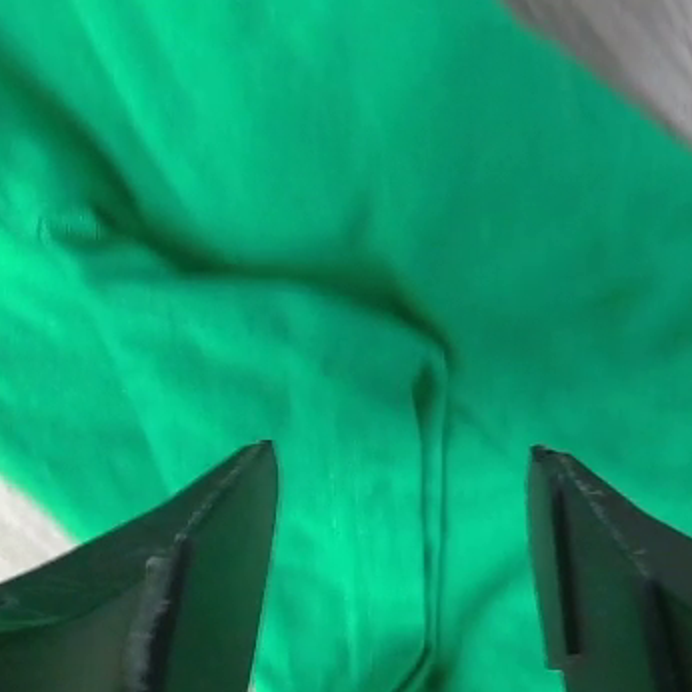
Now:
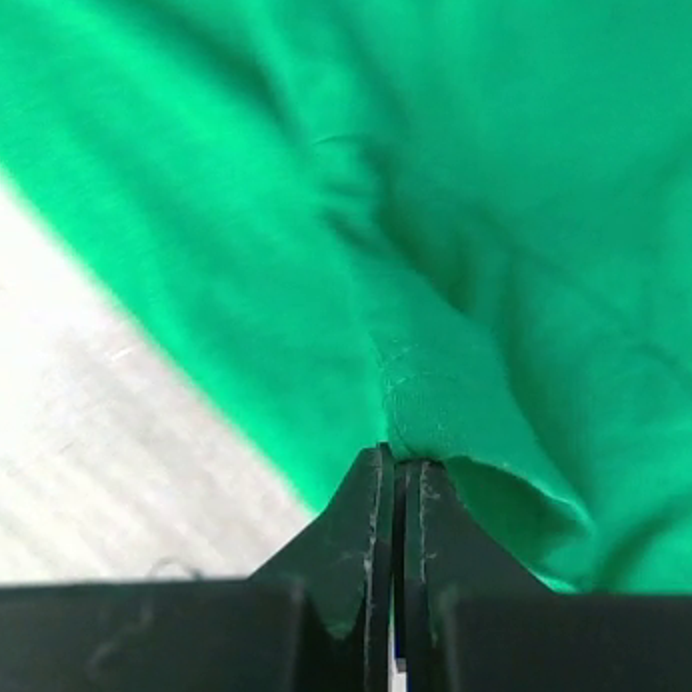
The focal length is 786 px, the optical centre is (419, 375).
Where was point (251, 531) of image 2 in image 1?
hidden
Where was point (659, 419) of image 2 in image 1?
[472, 475]
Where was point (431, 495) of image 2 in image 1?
on the gripper
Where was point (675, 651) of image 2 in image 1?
on the gripper
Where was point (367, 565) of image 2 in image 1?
on the gripper
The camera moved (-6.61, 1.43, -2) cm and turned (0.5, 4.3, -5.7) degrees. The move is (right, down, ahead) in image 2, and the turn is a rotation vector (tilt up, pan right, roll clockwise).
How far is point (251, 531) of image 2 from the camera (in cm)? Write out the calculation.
In image 1: hidden, so can't triangulate
Depth ≈ 24.9 cm
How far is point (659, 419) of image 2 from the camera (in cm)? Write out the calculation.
In image 1: (472, 475)
Lens distortion: small
Corrected for the turn = (472, 475) rotated by (-0.5, -4.3, 5.7) degrees = (403, 484)
Shift in x = 403 − 659 = -256 px
Pixels from centre = 403 − 419 = -16 px
Depth = (focal length × move right − pixels from centre × move ahead) ÷ shift = (786 × (-6.61) − (-16) × (-2)) ÷ (-256) = (-5195.46 − 32) ÷ (-256) = -5227.46 ÷ (-256) = 20.4 cm
